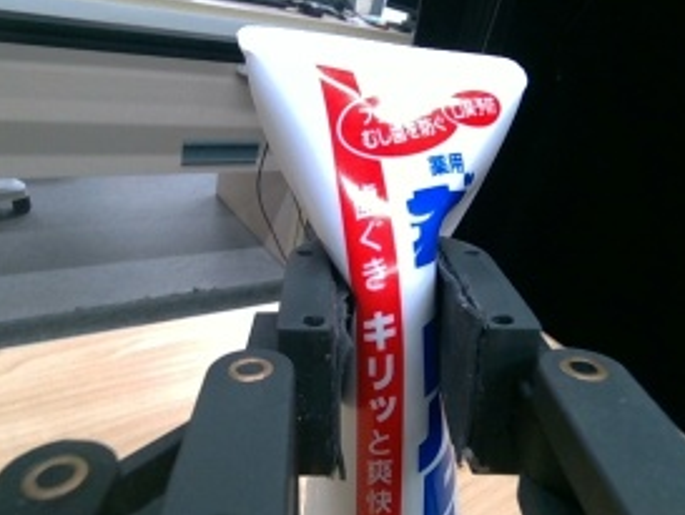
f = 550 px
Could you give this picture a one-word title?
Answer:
Grasped
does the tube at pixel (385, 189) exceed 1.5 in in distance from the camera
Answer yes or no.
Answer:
Yes.
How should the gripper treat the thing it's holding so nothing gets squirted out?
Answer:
Squeeze the soft tube only lightly and keep its cap closed while moving it.
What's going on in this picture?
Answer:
A black two-fingered gripper is holding a white tube with red and blue Japanese lettering above a light wood surface, with grey office-like furniture behind it.
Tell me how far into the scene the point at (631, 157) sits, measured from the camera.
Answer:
~46.0 in.
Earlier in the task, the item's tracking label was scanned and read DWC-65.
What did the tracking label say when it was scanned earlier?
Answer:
The tracking label read DWC-65.
